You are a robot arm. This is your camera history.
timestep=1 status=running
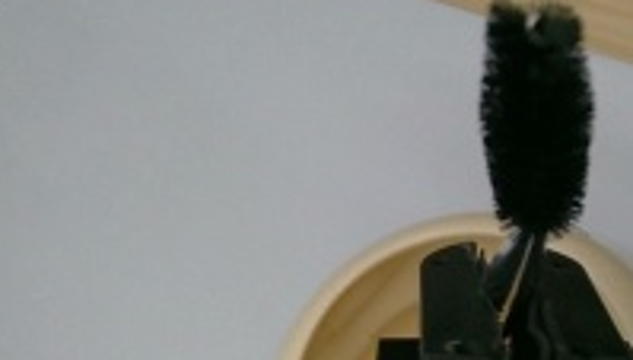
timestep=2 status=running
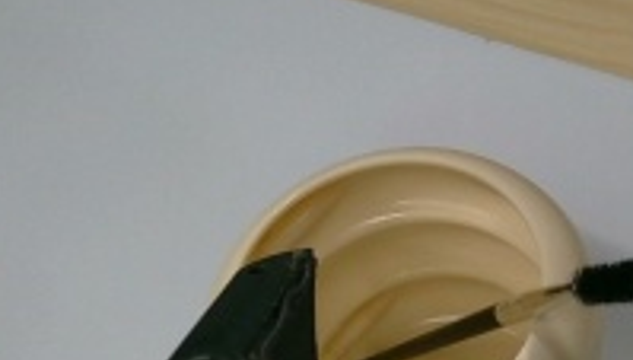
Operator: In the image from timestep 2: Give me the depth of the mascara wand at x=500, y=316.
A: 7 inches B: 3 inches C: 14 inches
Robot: A
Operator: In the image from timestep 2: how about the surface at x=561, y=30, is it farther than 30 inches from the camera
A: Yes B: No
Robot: B
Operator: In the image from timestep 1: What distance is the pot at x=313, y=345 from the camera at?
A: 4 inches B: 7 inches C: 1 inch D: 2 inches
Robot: B
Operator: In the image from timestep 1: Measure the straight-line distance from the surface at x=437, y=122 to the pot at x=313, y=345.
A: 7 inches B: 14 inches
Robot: A
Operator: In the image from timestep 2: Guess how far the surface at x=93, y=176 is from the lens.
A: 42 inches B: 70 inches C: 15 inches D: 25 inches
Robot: C
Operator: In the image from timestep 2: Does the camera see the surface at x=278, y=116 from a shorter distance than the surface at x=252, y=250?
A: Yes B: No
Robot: B
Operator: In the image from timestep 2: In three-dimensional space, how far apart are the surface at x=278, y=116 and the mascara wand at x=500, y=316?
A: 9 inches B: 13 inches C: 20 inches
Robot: A
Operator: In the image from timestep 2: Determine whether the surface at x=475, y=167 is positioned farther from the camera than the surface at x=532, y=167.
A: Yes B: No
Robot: B
